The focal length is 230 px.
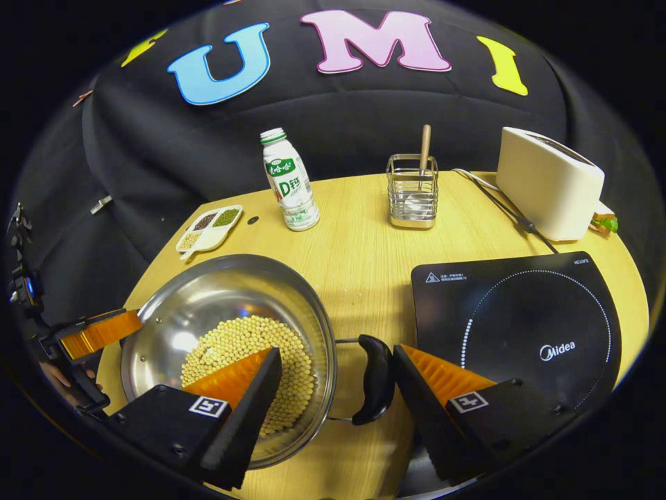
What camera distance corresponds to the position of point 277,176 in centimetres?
31.8

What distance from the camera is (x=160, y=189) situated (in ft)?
1.931

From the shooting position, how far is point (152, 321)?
208mm

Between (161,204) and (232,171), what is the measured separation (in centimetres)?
33.7

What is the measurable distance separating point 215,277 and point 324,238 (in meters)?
0.187

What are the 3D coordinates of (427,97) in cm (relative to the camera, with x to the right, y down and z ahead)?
(25.5, -47.7, 42.9)

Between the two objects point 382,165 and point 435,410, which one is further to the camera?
point 382,165

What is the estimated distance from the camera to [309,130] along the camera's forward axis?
53.4 cm

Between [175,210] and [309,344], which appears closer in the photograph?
[309,344]

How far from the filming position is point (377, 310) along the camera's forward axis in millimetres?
246

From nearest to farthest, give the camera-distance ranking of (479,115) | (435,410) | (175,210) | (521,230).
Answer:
(435,410)
(521,230)
(479,115)
(175,210)

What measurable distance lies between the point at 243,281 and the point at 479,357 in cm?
26.5

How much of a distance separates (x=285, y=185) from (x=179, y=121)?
546 millimetres

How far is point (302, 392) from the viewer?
170 mm

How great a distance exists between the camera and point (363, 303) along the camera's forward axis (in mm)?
257

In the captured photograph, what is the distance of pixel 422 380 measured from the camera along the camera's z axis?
9.1 centimetres

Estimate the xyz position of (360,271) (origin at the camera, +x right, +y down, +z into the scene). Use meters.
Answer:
(0.037, 0.033, 0.297)
